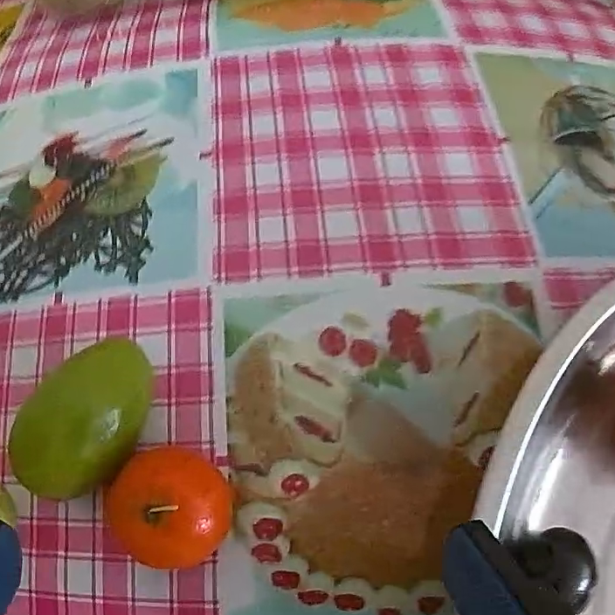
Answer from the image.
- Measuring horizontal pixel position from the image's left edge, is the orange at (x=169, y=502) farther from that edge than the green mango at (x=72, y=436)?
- Yes
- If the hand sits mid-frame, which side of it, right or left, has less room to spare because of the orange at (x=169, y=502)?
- Left
